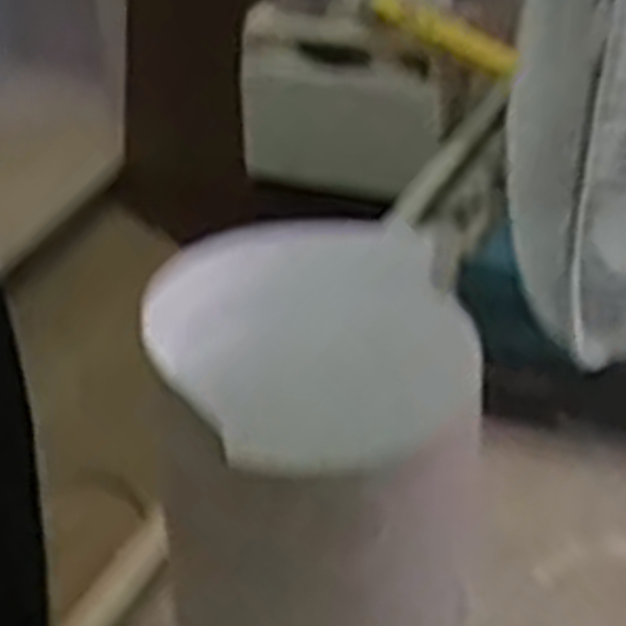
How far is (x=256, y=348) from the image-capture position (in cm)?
110.3

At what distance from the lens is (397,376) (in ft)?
3.648

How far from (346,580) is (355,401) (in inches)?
6.01

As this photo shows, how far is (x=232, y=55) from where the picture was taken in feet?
8.302

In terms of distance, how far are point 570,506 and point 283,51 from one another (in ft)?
3.671

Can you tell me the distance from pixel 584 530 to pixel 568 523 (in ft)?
0.069

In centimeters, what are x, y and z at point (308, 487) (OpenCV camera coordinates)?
(-0.3, 12.0, 95.4)

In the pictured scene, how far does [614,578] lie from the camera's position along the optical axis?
4.890 ft

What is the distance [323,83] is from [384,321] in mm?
1262

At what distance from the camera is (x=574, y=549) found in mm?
1485

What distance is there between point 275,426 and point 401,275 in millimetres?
165

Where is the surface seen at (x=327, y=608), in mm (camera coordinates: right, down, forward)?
(11, 220, 1029)

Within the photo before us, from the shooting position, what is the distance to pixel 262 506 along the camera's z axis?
0.959 meters

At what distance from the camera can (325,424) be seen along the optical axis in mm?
1089

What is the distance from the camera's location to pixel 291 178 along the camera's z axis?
242.2 centimetres

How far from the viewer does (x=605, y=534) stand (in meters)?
1.512

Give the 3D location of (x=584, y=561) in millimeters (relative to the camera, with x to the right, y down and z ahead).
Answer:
(286, 263, 1485)
